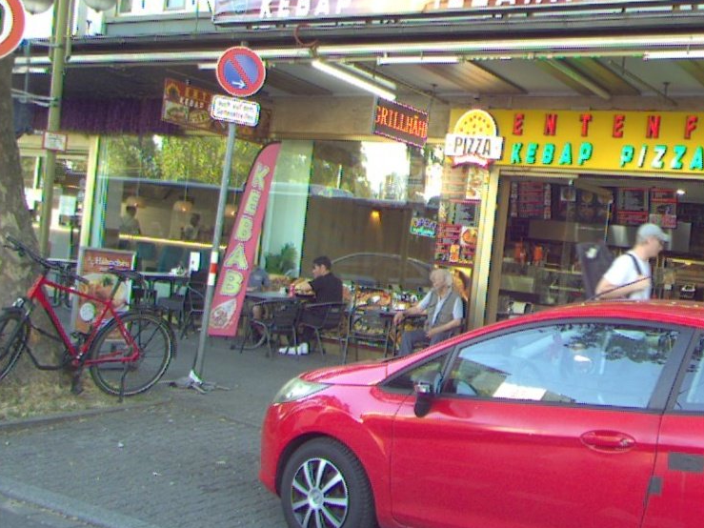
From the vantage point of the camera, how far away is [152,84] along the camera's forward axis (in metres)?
14.0

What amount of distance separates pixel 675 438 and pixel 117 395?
213 inches

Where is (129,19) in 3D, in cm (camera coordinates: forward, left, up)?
(1520, 330, 358)

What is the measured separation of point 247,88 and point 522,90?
3.63 meters

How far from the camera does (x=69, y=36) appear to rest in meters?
10.9

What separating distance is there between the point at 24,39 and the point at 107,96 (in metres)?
8.68

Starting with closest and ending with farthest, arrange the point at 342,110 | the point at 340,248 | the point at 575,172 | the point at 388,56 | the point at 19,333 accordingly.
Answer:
the point at 19,333 → the point at 388,56 → the point at 575,172 → the point at 342,110 → the point at 340,248

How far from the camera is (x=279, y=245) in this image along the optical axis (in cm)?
1372

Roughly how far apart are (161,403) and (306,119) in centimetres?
597

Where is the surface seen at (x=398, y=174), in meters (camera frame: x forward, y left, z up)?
(12.29, -0.64, 1.11)

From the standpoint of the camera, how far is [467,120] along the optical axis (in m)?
11.3

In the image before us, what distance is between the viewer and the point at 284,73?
1193 centimetres

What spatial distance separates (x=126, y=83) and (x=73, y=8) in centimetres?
330

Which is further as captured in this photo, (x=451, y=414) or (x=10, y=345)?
(x=10, y=345)

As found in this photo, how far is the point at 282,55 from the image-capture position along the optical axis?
10430 mm

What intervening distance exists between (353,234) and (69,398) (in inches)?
276

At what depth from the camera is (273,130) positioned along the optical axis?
44.2 feet

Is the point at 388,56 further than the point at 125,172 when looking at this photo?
No

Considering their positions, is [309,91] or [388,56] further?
[309,91]

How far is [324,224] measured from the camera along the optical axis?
1381 cm

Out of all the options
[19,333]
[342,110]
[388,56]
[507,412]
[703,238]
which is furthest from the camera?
[703,238]

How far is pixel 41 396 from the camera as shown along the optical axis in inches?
305

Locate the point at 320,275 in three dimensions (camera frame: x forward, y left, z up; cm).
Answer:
(1191, 35, -14)
